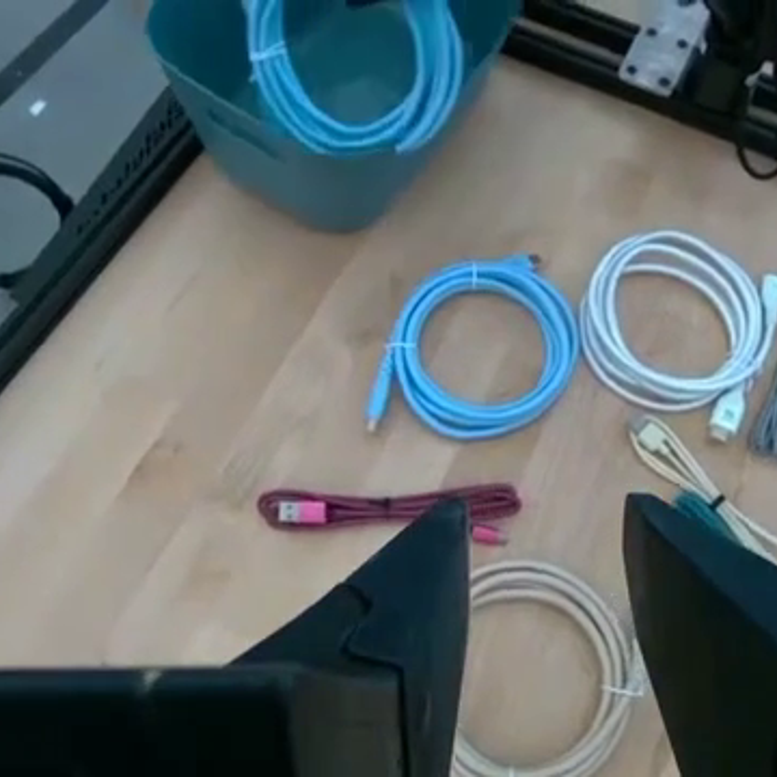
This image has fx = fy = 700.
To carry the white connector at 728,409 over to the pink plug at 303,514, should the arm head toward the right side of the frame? no
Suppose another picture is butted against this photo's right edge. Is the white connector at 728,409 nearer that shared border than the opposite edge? yes
